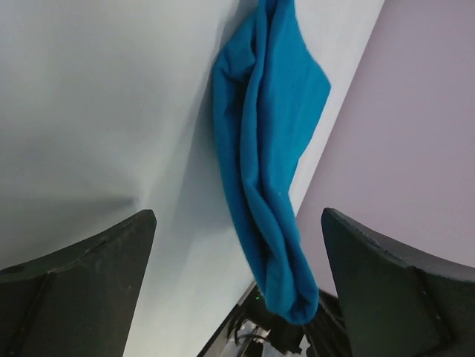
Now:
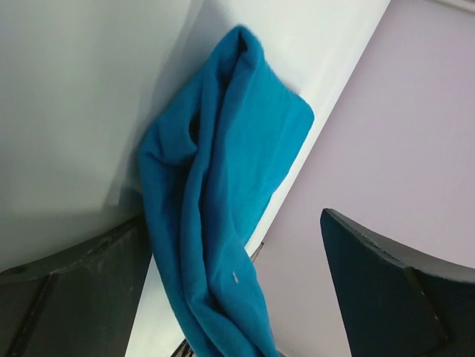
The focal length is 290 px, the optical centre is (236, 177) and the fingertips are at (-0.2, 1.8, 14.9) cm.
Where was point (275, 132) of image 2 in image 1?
[302, 82]
